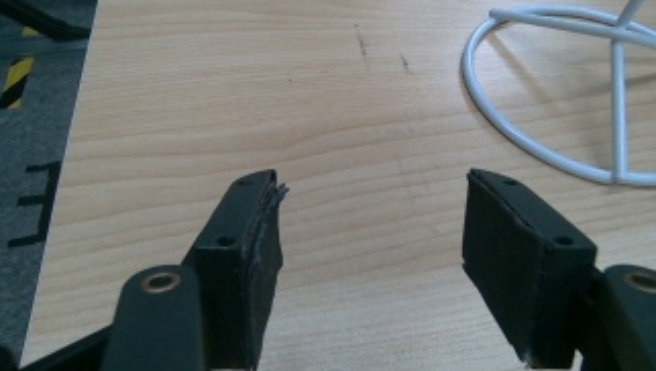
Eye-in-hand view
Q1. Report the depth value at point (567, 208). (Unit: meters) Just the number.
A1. 0.188

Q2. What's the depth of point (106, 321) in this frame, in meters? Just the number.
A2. 0.154

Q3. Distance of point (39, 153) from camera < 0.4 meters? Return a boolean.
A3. false

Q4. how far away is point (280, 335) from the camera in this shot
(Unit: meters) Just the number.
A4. 0.154

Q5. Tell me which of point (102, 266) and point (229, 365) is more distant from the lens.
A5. point (102, 266)

